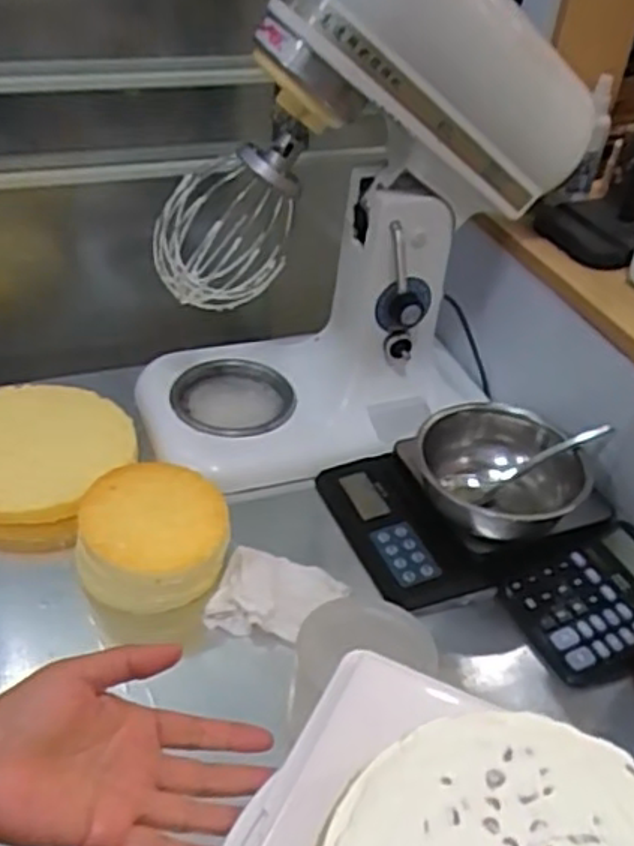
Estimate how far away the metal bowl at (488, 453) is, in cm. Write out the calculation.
Opposite edges: (399, 450), (595, 450)
Actual size ~ 18.1 cm
Size in pixels = 595 - 399 = 196 px
Focal length ~ 850 px
Distance from the camera = focal length * actual size / size in pixels = 850 * 18.1 / 196 = 78.5 cm
